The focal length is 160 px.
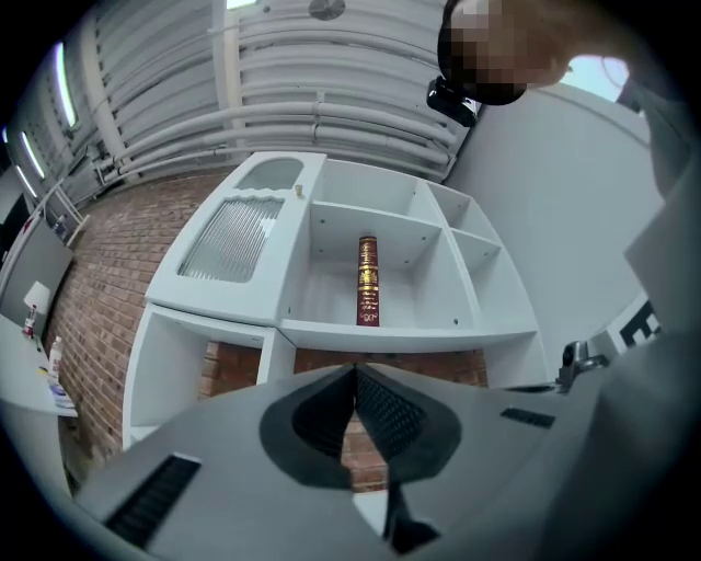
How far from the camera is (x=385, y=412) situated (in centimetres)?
7.4

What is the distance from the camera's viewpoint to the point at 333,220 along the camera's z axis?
44.6 cm

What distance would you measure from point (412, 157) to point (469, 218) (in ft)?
2.479

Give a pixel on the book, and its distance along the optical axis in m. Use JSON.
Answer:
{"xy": [369, 281], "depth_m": 0.384}

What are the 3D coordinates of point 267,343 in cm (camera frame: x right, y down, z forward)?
(-12.3, 9.4, 22.0)

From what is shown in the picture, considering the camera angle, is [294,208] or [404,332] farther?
[294,208]

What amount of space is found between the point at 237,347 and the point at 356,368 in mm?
536

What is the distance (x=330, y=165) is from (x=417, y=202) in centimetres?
38.0

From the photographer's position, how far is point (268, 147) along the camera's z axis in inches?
37.81

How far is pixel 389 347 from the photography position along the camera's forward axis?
1.277 ft

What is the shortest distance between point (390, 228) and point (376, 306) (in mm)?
244

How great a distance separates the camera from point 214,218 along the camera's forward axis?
12.41 inches

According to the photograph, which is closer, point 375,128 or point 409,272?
point 409,272

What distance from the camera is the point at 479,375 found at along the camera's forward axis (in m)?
0.530

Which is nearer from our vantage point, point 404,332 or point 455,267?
point 404,332

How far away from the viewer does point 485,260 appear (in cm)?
54.6

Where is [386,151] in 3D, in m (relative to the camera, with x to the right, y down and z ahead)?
(0.257, -0.945, 1.025)

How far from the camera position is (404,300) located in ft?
1.891
